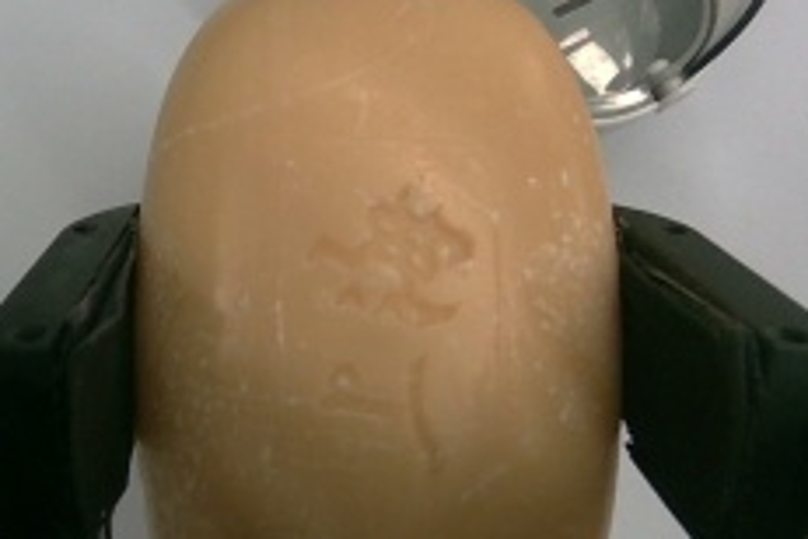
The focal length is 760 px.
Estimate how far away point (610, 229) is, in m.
0.087
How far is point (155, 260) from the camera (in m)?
0.083
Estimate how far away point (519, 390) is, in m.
0.075
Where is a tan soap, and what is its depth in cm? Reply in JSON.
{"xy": [376, 264], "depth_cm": 7.5}
